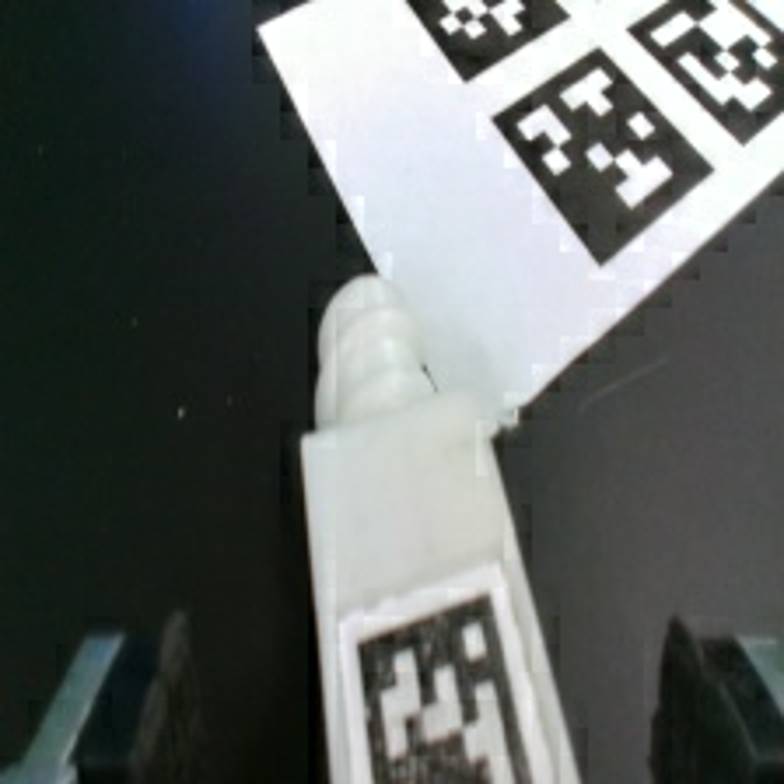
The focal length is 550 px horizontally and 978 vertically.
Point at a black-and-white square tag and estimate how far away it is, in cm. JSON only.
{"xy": [607, 159], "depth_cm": 16.8}
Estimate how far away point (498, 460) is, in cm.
12.6
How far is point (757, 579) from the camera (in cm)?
11.4
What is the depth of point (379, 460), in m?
0.09
